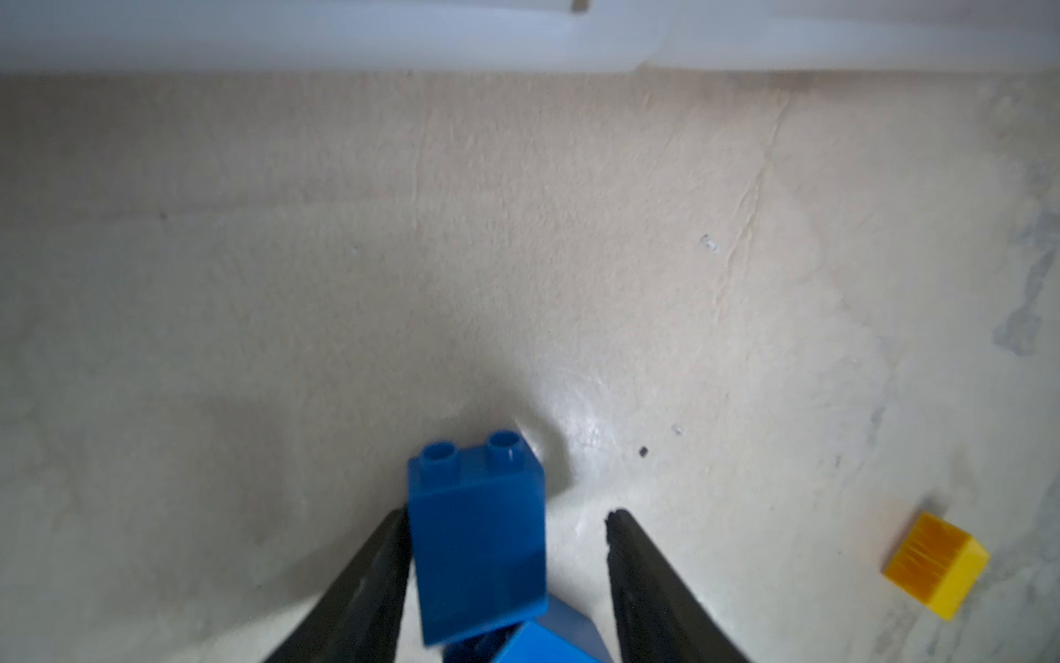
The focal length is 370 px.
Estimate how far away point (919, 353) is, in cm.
13.3
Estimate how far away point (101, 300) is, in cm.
7.1
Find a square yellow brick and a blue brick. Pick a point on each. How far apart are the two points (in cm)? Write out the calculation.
Square yellow brick: at (940, 560), depth ≈ 14.2 cm
Blue brick: at (476, 491), depth ≈ 8.0 cm
Difference in the image plane ≈ 17.9 cm
Depth difference = 14.2 - 8.0 = 6.2 cm
Straight-line distance = sqrt(difference in the image plane^2 + depth difference^2) = sqrt(17.9^2 + 6.2^2) = 18.9 cm
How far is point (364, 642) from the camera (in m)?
0.070
